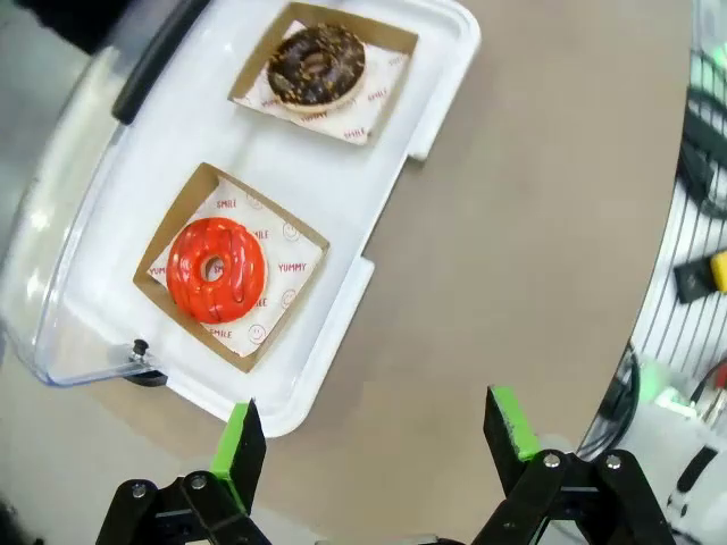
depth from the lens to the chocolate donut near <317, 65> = 34.3 cm
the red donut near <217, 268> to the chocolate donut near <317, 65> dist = 20.6 cm
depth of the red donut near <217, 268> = 34.1 cm
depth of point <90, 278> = 37.1 cm
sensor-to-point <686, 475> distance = 28.5 cm
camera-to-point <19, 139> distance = 60.5 cm
